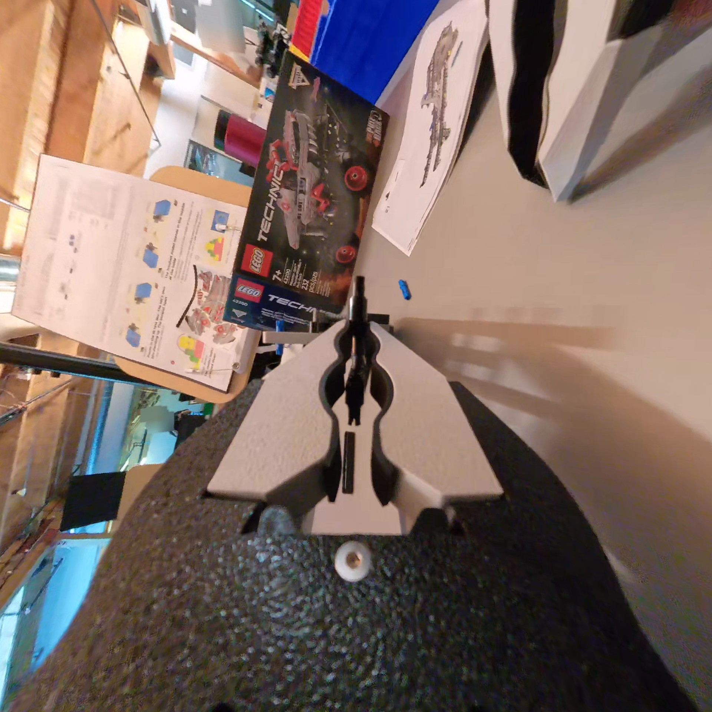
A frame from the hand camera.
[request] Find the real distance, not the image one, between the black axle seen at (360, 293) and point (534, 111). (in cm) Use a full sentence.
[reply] Measured in 3D, the distance from the black axle seen at (360, 293) to point (534, 111) is 11.5 centimetres.
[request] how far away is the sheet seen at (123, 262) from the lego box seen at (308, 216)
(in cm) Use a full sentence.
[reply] The Euclidean distance from the lego box seen at (308, 216) to the sheet seen at (123, 262) measures 33.9 centimetres.
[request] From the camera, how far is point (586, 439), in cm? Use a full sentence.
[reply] From the lens, point (586, 439) is about 11.6 centimetres away.
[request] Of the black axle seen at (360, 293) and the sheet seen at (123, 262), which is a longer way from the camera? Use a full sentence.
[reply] Comparing the sheet seen at (123, 262) and the black axle seen at (360, 293), the more distant object is the sheet.
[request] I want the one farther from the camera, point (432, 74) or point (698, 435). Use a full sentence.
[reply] Depth comparison of point (432, 74) and point (698, 435): the farther is point (432, 74).
